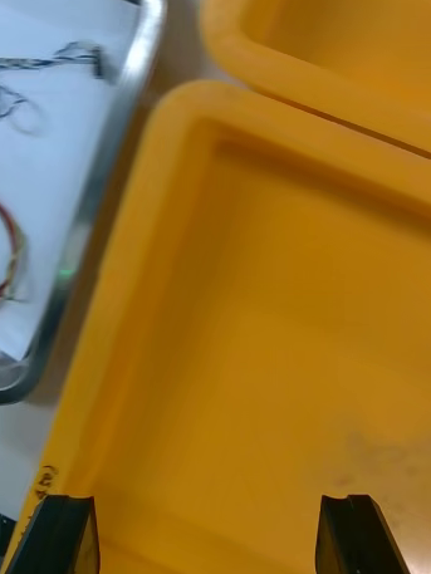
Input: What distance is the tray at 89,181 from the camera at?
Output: 0.244 m
